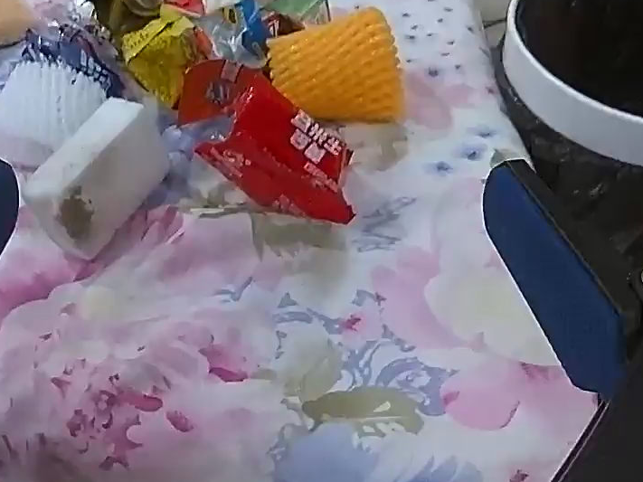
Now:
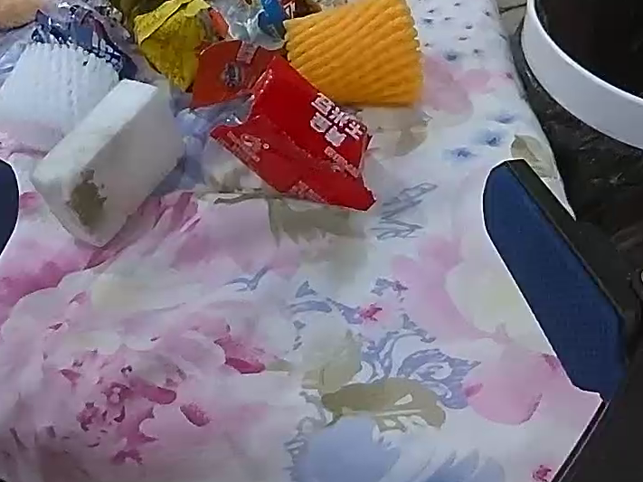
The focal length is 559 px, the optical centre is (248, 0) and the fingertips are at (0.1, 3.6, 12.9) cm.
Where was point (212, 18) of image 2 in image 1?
[197, 37]
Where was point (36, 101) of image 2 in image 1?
[27, 118]
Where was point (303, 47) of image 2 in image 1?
[285, 65]
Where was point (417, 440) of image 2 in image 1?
[395, 446]
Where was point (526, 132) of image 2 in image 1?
[506, 146]
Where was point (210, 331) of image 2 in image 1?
[195, 341]
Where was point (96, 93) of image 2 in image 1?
[84, 111]
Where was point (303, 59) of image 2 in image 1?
[285, 76]
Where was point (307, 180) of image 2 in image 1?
[289, 194]
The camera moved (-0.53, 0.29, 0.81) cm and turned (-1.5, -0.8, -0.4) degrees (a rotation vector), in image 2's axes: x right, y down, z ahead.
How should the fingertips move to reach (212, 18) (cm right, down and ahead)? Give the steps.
In image 1: (197, 37)
Lens distortion: small
Corrected for the turn = (197, 37) rotated by (1.5, 0.8, 0.4) degrees = (205, 22)
Disparity in x = 205 - 212 = -7 px, too small to triangulate
Depth by eye ≈ 34.0 cm
Right of the camera = (x - centre x) * depth / focal length = (212 - 248) * 34.0 / 559 = -2.2 cm
Down from the camera = (y - centre y) * depth / focal length = (18 - 0) * 34.0 / 559 = 1.1 cm
From the fingertips = (right, down, depth) - fingertips = (-2.2, 1.1, 34.0) - (0.1, 3.6, 12.9) = (-2.3, -2.5, 21.1) cm
Would closing now pinch that exact spot? no
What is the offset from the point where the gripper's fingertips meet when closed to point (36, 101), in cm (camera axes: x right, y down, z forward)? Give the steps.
In image 1: (27, 118)
Lens distortion: too large to triangulate
Depth by eye ≈ 30.5 cm
Right of the camera ≈ -12.3 cm
Down from the camera ≈ 5.9 cm
From the fingertips = (right, down, depth) - fingertips = (-12.3, 5.9, 30.5) - (0.1, 3.6, 12.9) = (-12.4, 2.3, 17.6) cm
Would closing now pinch that exact spot? no
